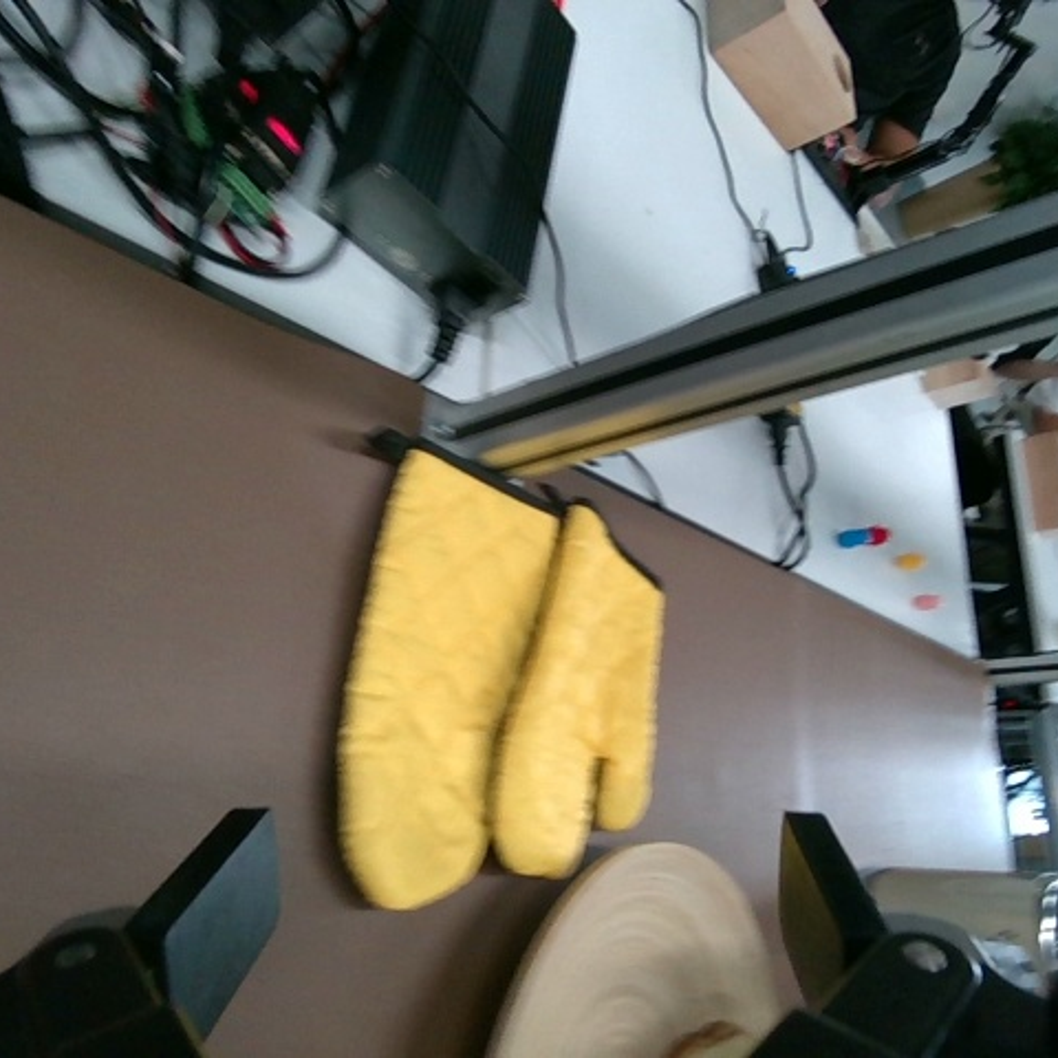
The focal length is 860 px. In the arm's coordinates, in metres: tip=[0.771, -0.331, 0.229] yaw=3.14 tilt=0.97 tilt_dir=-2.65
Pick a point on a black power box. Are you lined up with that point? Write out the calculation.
Black power box: at (450, 137)
Spot straight below the gripper: (39, 848)
Offset right in the image ≈ 0.125 m
Offset up in the image ≈ 0.368 m
Image right, in the arm's axes = (cos(yaw), sin(yaw)) = (cos(3.14), sin(3.14)) = (-1.000, 0.002)
Image up, in the arm's axes = (-sin(yaw), cos(yaw)) = (-0.002, -1.000)
Move = offset right · image right + offset up · image up = 0.125 · (-1.000, 0.002) + 0.368 · (-0.002, -1.000) = (-0.126, -0.368) m
New position = tip + move = (0.771, -0.331) + (-0.126, -0.368) = (0.645, -0.699) m
Length of the move = √((-0.126)² + (-0.368)²) = 0.389 m
Lined up (within 0.02 m)? 0.389 ≥ 0.02, so no
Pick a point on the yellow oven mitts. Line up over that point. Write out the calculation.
Yellow oven mitts: at (499, 675)
Spot straight below the gripper: (39, 848)
Offset right in the image ≈ 0.217 m
Offset up in the image ≈ 0.084 m
Image right, in the arm's axes = (cos(yaw), sin(yaw)) = (cos(3.14), sin(3.14)) = (-1.000, 0.002)
Image up, in the arm's axes = (-sin(yaw), cos(yaw)) = (-0.002, -1.000)
Move = offset right · image right + offset up · image up = 0.217 · (-1.000, 0.002) + 0.084 · (-0.002, -1.000) = (-0.217, -0.084) m
New position = tip + move = (0.771, -0.331) + (-0.217, -0.084) = (0.554, -0.415) m
Length of the move = √((-0.217)² + (-0.084)²) = 0.233 m
Lined up before the move (within 0.02 m)? 0.233 ≥ 0.02, so no
